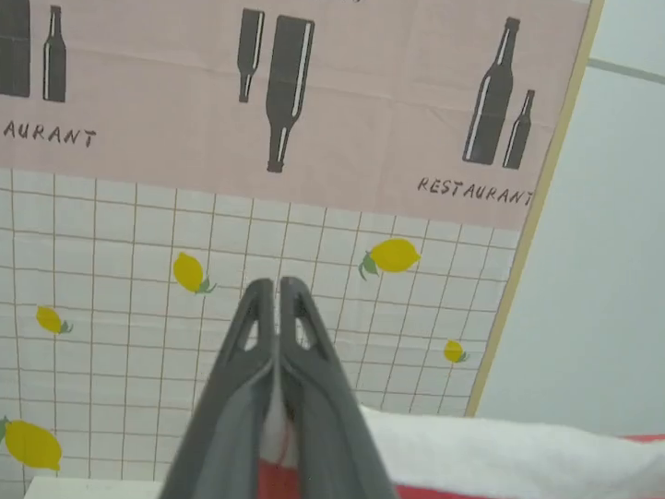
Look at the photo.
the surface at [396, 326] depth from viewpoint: 690mm.
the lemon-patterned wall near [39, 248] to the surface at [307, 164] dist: 360mm.
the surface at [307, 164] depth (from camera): 587mm.
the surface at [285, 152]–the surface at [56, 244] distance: 315mm.
